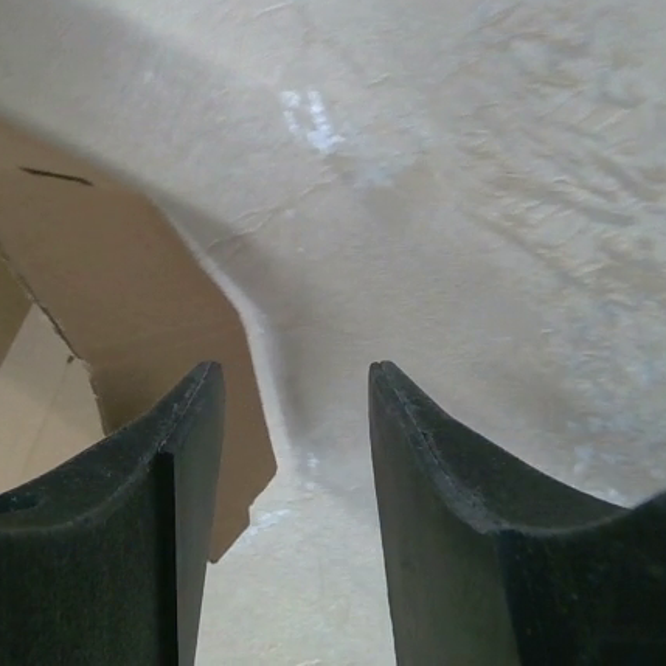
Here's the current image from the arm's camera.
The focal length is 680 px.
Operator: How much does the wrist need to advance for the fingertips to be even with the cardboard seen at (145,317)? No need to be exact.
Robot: 2cm.
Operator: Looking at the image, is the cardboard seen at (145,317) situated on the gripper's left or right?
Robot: Left.
